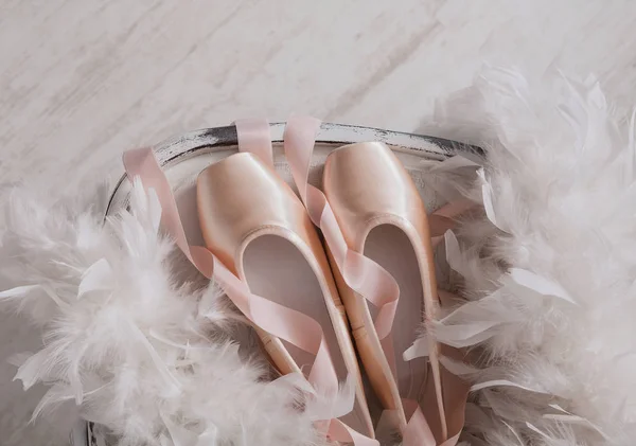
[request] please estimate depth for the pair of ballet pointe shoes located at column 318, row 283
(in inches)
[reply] 28.4
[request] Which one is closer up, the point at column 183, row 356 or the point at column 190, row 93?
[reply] point at column 183, row 356
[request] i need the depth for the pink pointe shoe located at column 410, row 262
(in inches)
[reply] 28.9
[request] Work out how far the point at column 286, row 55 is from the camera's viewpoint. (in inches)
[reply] 33.0
